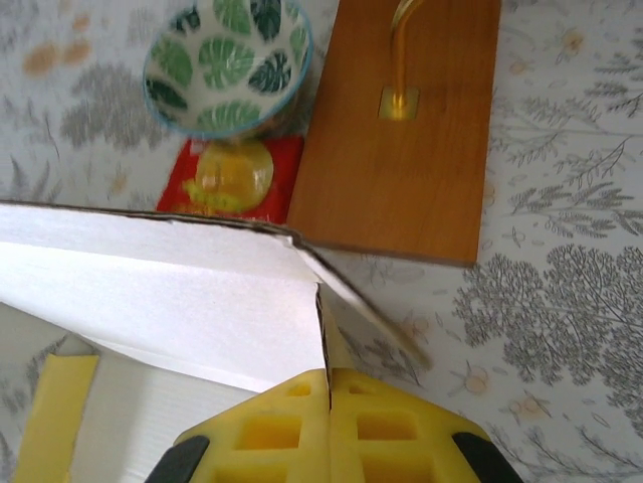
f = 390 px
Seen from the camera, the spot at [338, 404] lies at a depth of 2.9 inches.
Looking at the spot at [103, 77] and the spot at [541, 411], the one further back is the spot at [103, 77].
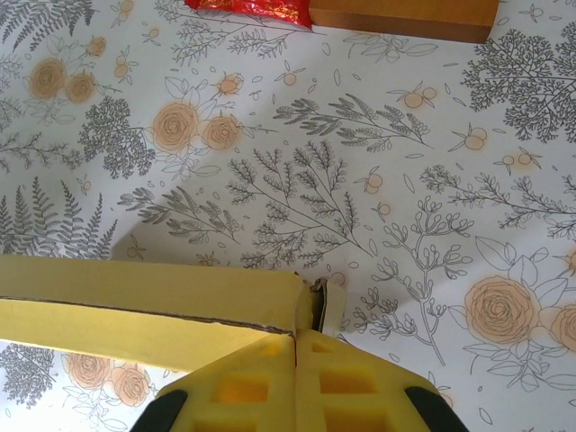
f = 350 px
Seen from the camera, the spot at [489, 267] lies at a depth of 8.3 inches.
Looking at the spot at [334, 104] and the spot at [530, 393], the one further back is the spot at [334, 104].
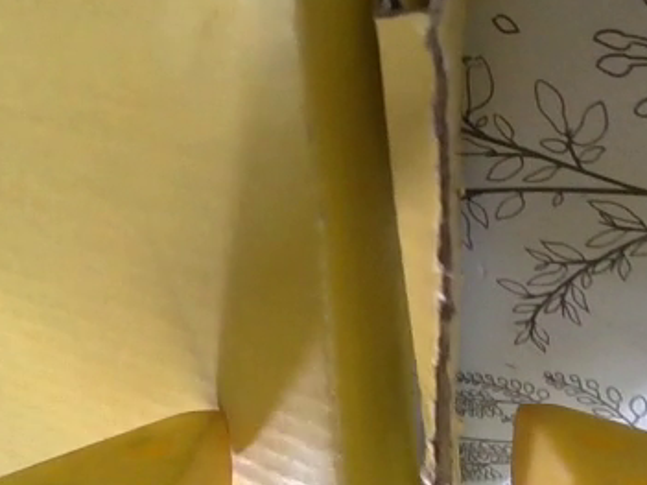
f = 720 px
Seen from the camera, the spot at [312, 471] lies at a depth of 4.1 inches.
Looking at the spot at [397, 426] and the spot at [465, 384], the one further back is the spot at [465, 384].
